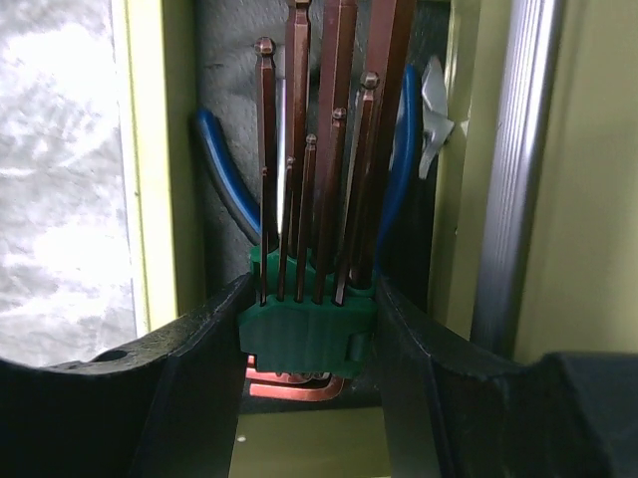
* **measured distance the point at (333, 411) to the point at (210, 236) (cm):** 12.5
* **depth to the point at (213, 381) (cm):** 9.3
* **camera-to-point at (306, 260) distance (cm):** 12.6
